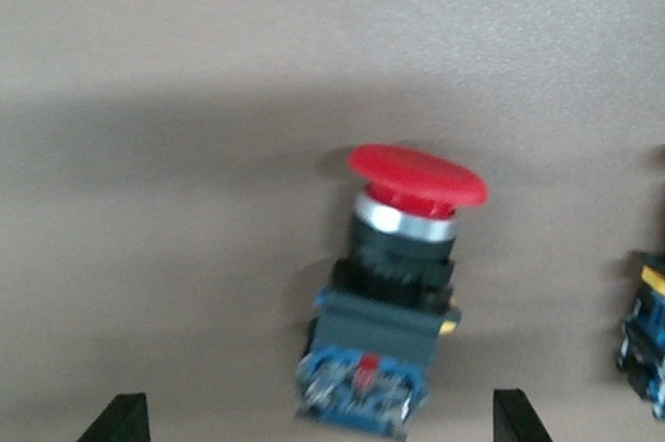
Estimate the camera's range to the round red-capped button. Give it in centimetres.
14.6 centimeters.
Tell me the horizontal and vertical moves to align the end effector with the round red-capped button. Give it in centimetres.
Right 2.4 centimeters / up 6.3 centimeters.
